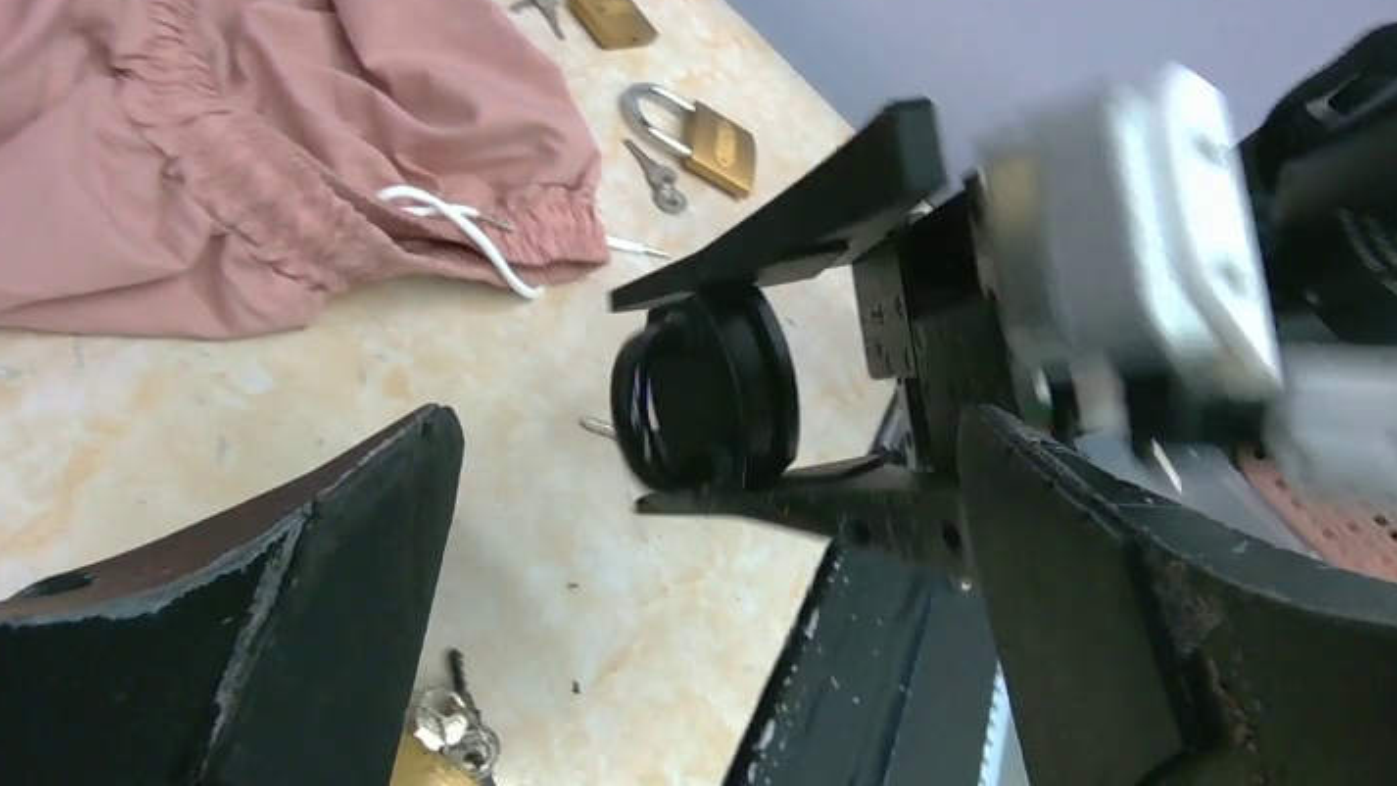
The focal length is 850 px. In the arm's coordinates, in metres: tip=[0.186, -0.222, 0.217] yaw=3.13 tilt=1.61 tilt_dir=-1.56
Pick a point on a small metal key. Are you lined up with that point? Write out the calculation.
Small metal key: pixel (669, 198)
Going straight down, the gripper lands at: (381, 732)
Offset right in the picture ≈ 0.094 m
Offset up in the picture ≈ 0.328 m
Picture right, in the arm's axes = (cos(yaw), sin(yaw)) = (cos(3.13), sin(3.13)) = (-1.000, 0.012)
Picture up, in the arm's axes = (-sin(yaw), cos(yaw)) = (-0.012, -1.000)
Move = offset right × picture right + offset up × picture up = 0.094 × (-1.000, 0.012) + 0.328 × (-0.012, -1.000) = (-0.098, -0.327) m
Goal = tip + move = (0.186, -0.222) + (-0.098, -0.327) = (0.088, -0.549) m
Length of the move = √((-0.098)² + (-0.327)²) = 0.341 m
Lined up (within 0.02 m)? 0.341 ≥ 0.02, so no
